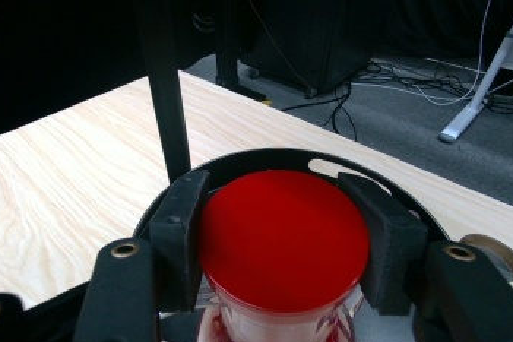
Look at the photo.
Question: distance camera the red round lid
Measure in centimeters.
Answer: 7.9

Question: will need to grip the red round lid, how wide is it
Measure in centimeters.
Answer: 4.1

